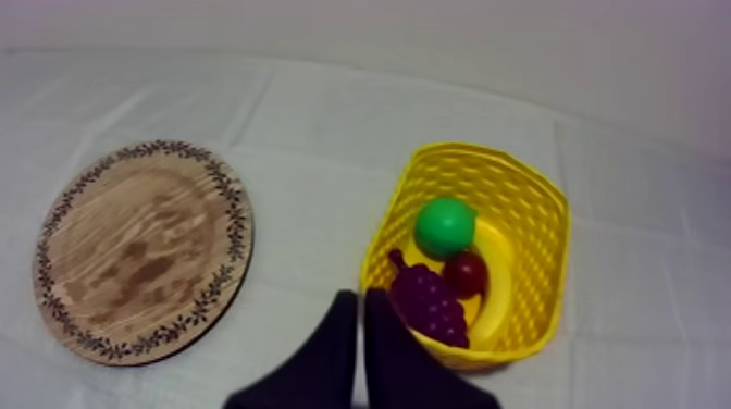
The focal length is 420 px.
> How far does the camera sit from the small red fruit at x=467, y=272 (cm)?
Roughly 41.7 cm.
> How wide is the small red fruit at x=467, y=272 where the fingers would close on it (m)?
Around 0.043 m across.
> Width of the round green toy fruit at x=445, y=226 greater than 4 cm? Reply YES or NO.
YES.
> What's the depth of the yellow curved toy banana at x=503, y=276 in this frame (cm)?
45.0 cm.
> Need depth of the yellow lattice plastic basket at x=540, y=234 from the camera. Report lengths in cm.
43.8 cm from the camera.
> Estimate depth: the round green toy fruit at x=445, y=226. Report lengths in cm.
Around 42.5 cm.
